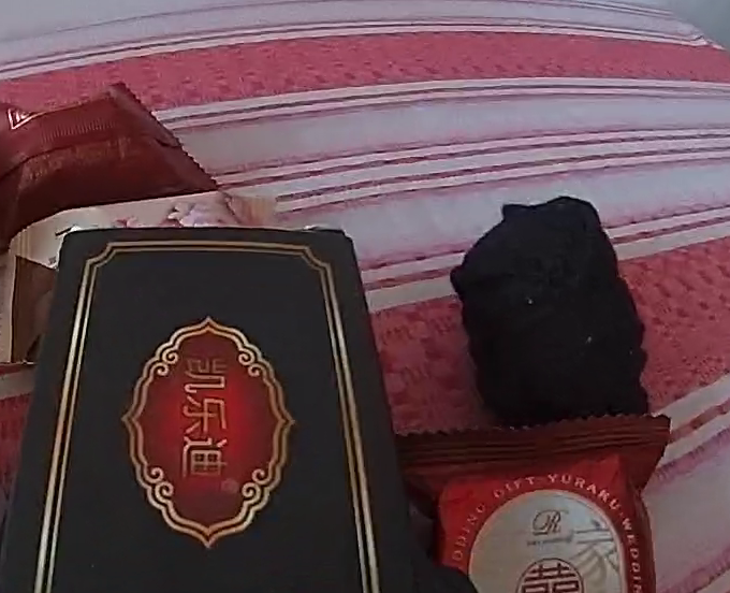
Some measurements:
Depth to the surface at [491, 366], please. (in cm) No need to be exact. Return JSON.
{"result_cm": 15}

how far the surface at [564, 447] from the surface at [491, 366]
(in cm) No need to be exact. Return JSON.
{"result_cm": 3}

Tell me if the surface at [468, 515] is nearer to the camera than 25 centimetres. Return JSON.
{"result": true}

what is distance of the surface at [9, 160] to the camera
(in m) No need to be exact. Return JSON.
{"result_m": 0.17}

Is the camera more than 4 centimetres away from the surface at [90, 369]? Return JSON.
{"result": true}

